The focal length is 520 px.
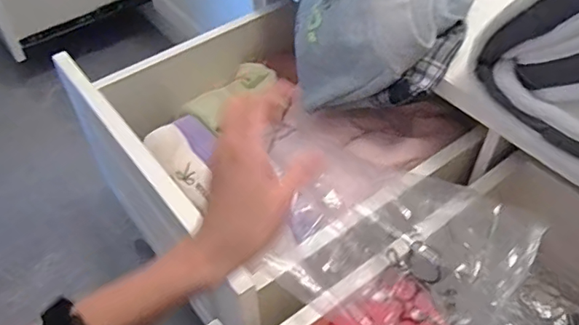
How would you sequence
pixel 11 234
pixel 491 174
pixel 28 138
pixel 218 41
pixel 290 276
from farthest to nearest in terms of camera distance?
pixel 28 138
pixel 11 234
pixel 218 41
pixel 491 174
pixel 290 276

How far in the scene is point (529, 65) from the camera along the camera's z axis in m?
0.54

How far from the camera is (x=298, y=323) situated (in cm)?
53.0

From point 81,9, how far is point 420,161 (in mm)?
946

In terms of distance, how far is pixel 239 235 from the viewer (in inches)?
13.27

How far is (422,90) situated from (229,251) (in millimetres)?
385

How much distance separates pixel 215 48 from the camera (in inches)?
34.74

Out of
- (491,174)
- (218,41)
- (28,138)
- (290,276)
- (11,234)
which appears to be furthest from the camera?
(28,138)

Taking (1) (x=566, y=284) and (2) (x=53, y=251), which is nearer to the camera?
(1) (x=566, y=284)

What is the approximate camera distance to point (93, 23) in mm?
1274

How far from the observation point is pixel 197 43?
0.84 metres

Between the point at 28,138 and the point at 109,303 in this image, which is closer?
the point at 109,303

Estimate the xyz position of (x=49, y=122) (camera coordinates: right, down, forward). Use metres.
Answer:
(-0.589, -0.098, 1.230)

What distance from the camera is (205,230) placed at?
13.34 inches

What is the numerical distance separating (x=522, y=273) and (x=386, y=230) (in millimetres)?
178

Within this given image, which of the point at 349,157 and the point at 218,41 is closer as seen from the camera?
the point at 349,157

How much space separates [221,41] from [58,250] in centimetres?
49.6

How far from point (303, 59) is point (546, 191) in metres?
0.35

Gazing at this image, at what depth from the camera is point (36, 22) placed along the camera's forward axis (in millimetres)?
1159

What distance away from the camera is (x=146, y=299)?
1.100 feet

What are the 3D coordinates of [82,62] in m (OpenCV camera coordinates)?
(-0.572, -0.278, 1.390)

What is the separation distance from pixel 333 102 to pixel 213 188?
381 mm

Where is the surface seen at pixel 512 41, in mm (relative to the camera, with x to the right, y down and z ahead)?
(219, -120, 521)
